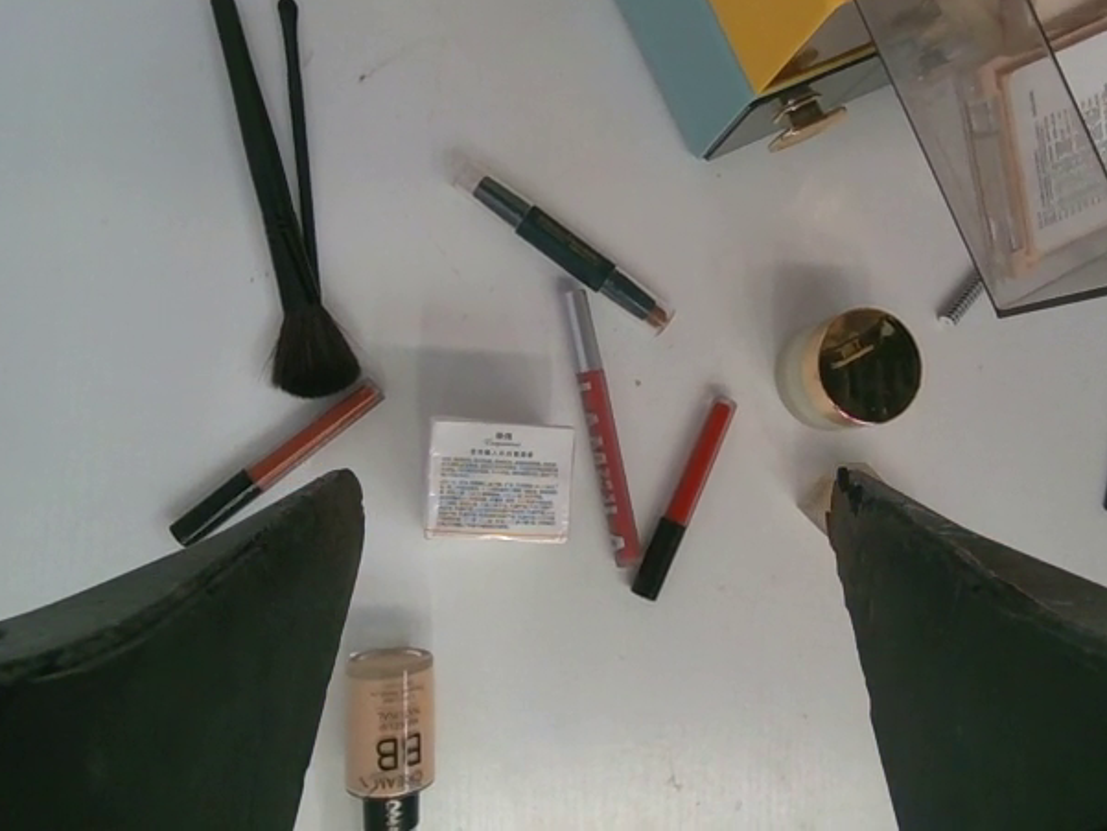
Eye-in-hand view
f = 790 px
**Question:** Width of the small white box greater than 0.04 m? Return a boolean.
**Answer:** True

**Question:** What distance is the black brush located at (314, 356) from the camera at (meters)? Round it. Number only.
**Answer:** 0.34

